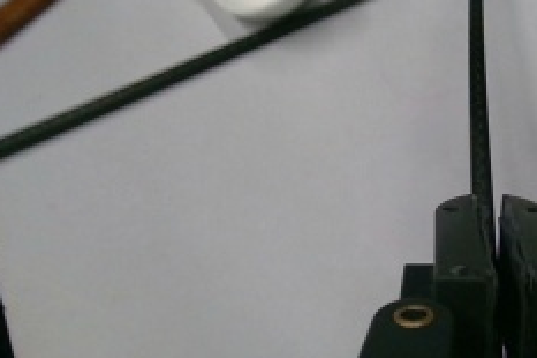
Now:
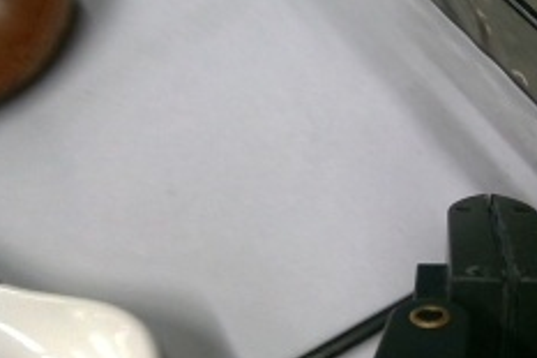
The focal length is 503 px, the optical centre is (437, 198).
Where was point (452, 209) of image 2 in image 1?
on the gripper
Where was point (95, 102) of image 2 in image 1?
out of view
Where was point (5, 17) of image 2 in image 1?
out of view
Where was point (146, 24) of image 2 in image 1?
out of view
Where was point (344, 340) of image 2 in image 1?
out of view
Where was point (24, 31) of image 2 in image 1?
out of view
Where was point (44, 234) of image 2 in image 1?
out of view
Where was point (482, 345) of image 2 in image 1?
on the gripper
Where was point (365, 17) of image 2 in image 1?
out of view
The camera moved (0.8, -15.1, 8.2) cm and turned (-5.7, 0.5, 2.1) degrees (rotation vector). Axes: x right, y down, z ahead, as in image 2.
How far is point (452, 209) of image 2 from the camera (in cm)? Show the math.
In image 1: it moves with the camera, so can't triangulate
Estimated depth ≈ 9.9 cm
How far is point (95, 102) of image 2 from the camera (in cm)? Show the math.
In image 1: out of view, so can't triangulate
Estimated depth ≈ 15.8 cm
